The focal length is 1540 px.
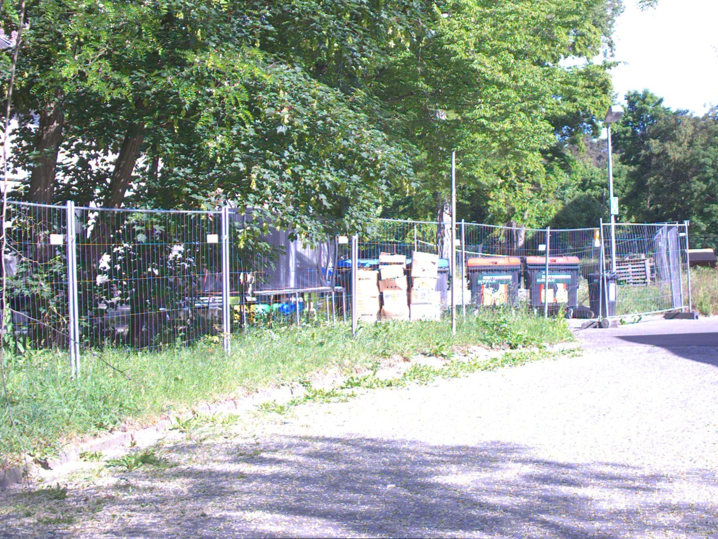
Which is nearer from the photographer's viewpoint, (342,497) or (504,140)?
(342,497)

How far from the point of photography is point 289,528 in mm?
8584

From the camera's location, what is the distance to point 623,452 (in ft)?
38.6

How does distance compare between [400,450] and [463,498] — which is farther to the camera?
[400,450]

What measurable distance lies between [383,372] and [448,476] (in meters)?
7.72

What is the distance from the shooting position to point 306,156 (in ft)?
59.5

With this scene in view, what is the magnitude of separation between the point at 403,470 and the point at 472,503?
1.37 m

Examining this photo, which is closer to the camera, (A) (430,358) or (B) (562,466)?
(B) (562,466)

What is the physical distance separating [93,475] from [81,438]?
0.92 metres

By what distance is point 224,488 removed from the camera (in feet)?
33.3

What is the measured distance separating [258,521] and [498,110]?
24.2 metres

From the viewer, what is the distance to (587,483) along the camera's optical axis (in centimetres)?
1021

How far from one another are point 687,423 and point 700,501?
4.27 metres

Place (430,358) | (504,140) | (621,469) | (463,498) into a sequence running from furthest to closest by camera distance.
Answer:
(504,140) > (430,358) > (621,469) > (463,498)

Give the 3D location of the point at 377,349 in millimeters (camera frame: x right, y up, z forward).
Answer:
(244, -1027, 19891)

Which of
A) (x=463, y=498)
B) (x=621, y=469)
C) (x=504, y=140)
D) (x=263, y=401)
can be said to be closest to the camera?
(x=463, y=498)

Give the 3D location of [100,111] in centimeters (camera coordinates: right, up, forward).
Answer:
(-323, 197, 1925)

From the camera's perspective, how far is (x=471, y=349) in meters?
22.5

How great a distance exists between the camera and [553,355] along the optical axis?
2272 centimetres

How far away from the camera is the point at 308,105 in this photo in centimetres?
1810

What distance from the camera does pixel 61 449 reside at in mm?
11611

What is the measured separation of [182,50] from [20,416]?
8558 mm

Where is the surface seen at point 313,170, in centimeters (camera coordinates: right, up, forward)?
(-54, 119, 1844)
